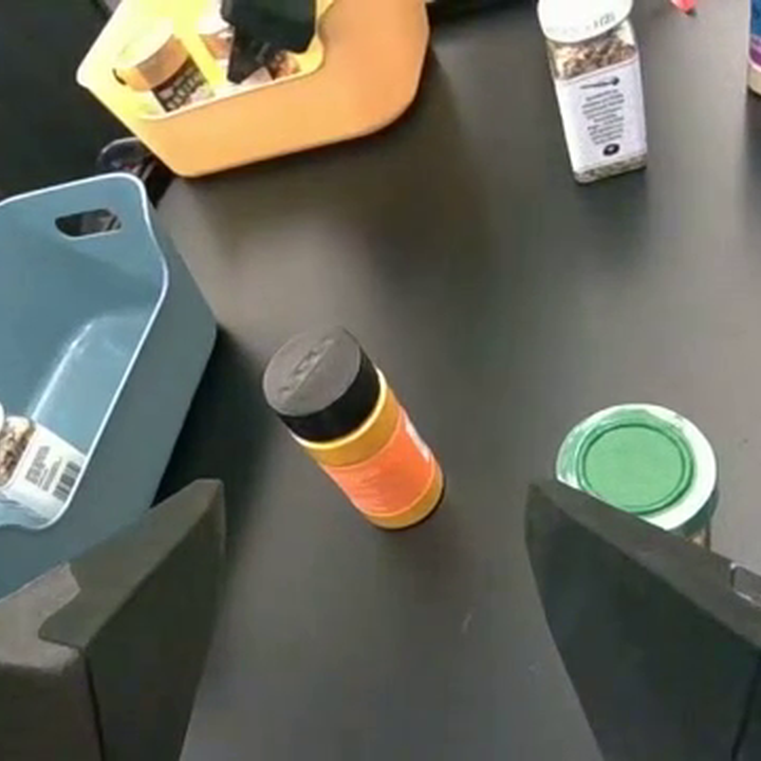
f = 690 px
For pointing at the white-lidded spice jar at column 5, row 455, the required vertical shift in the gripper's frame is down.
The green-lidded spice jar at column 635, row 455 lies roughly 5.1 in from the fingertips.
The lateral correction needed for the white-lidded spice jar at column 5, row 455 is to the left.
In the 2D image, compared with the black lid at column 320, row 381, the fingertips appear lower.
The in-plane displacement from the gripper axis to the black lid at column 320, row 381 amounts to 0.3 in to the left and 1.4 in down.
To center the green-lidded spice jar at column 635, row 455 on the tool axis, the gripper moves 3.4 in to the right and 1.3 in down.
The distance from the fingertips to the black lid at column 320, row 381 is 6.5 in.
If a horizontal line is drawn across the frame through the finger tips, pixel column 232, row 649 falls below it.
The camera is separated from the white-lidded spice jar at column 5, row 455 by 14.8 in.
